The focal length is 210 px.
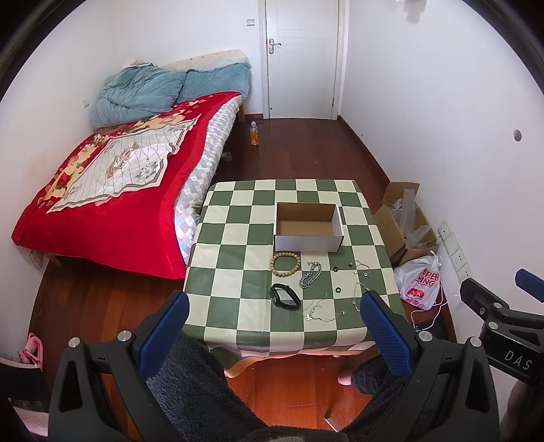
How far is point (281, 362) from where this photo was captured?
734 millimetres

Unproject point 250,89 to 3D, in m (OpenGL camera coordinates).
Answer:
(-0.267, 1.656, -2.031)

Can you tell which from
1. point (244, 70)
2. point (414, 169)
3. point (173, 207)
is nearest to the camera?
point (173, 207)

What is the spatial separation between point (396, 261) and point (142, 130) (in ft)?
6.268

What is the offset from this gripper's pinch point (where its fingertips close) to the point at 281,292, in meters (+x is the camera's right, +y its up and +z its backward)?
(0.019, -0.115, -0.362)

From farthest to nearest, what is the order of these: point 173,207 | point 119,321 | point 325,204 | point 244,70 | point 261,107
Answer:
point 261,107 > point 244,70 > point 119,321 > point 173,207 > point 325,204

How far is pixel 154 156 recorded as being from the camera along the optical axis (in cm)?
87.0

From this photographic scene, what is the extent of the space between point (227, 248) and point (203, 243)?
78 millimetres

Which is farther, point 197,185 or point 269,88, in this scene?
point 269,88

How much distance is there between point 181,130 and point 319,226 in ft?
3.193

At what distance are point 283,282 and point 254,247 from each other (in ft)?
0.430

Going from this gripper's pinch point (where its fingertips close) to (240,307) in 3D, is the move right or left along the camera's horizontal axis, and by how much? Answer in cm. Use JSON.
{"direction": "left", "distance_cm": 7.9}

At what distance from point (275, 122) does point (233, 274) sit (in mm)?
2249

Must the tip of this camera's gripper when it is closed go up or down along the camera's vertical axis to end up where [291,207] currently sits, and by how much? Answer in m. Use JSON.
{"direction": "up", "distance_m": 0.102}

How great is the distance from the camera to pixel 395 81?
100.1 cm

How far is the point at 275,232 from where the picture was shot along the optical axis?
1.707ft

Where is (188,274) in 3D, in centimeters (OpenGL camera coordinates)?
(-23.0, -12.0, -52.1)

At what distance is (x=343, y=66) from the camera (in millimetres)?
1766

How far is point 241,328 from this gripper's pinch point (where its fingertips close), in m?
0.363

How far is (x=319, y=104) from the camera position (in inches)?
86.50

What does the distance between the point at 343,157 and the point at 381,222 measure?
0.913 m

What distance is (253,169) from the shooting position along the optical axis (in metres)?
1.604

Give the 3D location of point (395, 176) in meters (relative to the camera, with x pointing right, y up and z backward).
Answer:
(0.888, 0.394, -1.296)

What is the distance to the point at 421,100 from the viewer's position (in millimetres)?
811

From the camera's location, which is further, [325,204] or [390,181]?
[390,181]

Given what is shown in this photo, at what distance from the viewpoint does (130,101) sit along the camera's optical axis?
1.337 meters

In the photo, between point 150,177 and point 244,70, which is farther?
point 244,70
